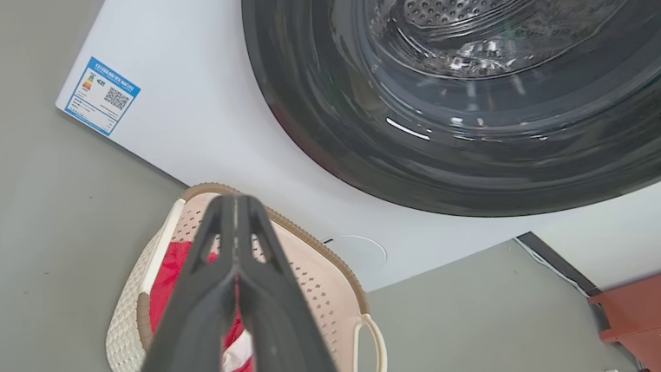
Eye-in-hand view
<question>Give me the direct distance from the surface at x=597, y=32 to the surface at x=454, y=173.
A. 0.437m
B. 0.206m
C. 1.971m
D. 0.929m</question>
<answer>B</answer>
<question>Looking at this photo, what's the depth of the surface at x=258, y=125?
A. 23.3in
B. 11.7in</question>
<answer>A</answer>
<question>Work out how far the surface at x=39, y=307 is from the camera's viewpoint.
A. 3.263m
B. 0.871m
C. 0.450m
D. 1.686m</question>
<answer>C</answer>
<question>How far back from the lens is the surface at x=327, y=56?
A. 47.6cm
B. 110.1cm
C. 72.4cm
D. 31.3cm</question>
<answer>A</answer>
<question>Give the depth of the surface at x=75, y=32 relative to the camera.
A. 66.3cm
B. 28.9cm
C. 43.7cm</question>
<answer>A</answer>
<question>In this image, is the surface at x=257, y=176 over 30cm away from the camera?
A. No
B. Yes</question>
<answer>B</answer>
